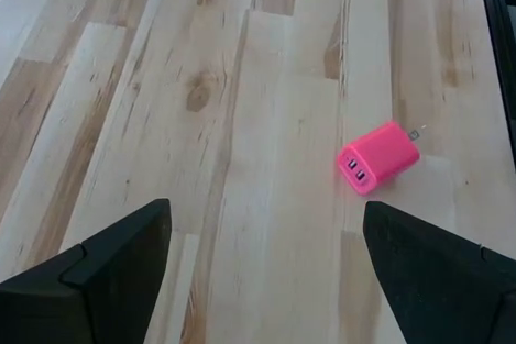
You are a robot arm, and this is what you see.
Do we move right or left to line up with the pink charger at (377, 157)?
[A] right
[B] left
[A] right
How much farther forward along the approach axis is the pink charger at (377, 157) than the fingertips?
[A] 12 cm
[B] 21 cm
[A] 12 cm
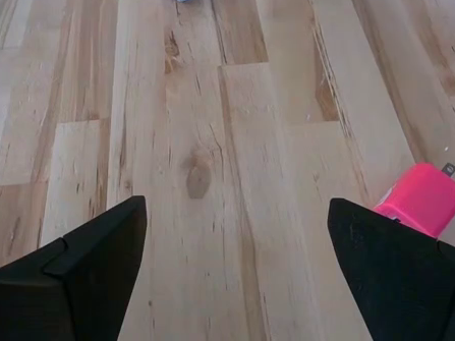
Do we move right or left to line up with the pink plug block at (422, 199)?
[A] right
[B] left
[A] right
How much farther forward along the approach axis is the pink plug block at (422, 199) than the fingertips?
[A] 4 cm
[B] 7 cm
[B] 7 cm
